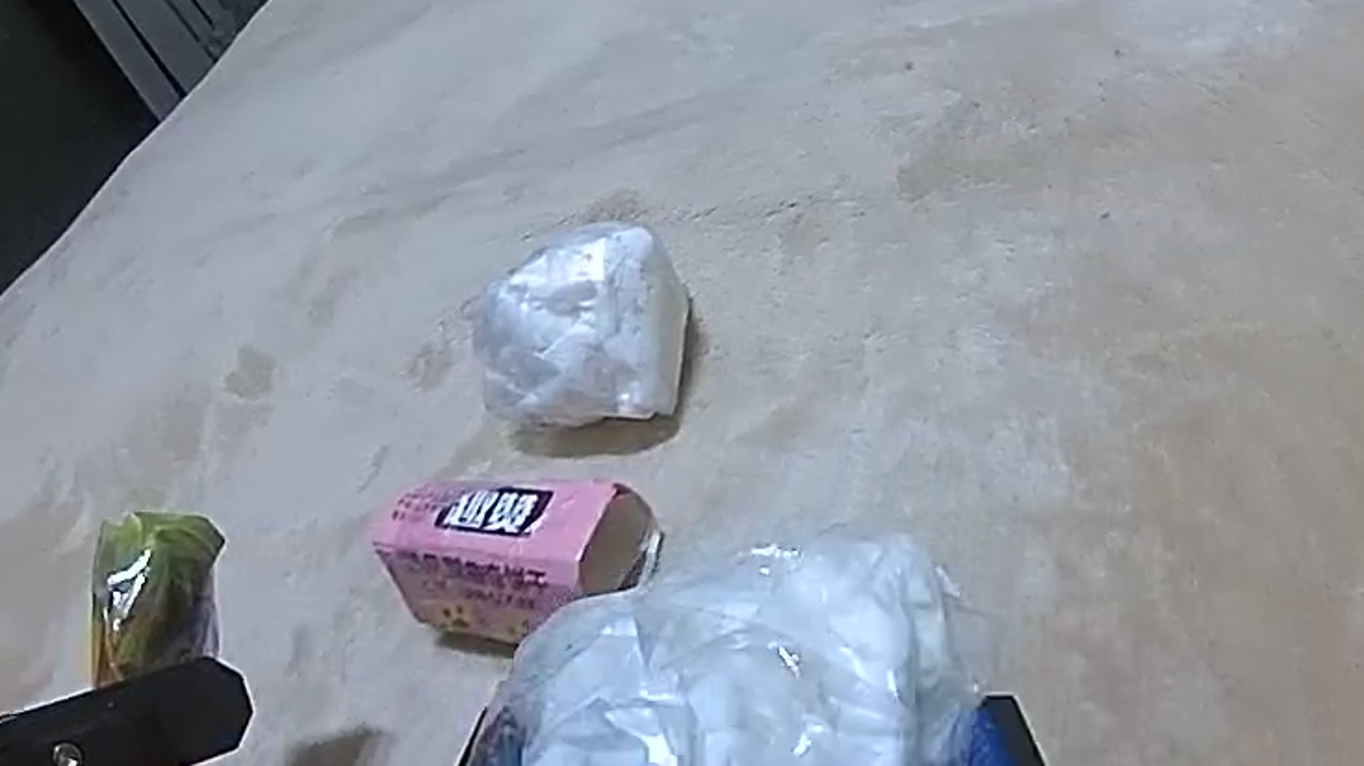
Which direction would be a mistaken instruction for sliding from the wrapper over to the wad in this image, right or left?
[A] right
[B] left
B
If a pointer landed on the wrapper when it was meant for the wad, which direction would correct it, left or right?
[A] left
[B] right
B
